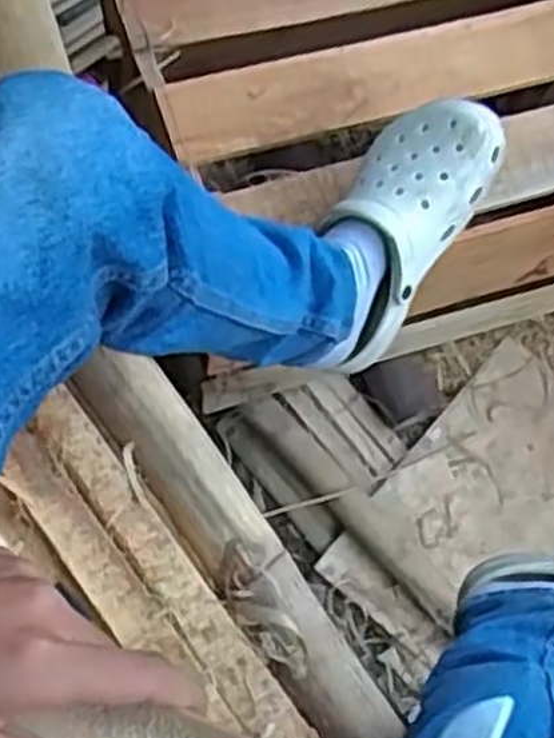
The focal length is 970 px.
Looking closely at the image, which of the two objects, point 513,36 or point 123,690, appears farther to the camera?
point 513,36

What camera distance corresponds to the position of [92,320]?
42.9 centimetres

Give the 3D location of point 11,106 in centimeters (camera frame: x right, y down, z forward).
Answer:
(-11.2, -11.0, 41.2)

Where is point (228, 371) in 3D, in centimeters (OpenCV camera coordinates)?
(-5.4, 0.4, 109.0)

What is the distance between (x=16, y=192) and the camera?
0.394 metres

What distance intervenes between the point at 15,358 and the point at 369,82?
643 millimetres

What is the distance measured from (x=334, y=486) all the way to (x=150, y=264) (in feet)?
2.454

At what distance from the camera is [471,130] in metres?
0.795

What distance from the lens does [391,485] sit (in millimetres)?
1218

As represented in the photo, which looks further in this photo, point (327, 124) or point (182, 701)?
point (327, 124)

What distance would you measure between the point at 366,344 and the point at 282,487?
398 millimetres

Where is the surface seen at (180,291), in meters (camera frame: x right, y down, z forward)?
(-0.050, -0.039, 0.501)

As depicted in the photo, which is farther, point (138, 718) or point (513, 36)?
point (513, 36)

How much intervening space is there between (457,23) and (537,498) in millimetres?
587

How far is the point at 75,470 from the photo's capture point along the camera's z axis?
529 mm

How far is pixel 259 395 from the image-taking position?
115.9 cm

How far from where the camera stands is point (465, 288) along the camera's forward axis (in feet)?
3.599

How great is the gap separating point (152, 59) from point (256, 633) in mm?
617

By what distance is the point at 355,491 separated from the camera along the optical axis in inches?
45.83

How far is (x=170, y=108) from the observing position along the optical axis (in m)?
0.922

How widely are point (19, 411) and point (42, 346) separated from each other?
3.1 cm
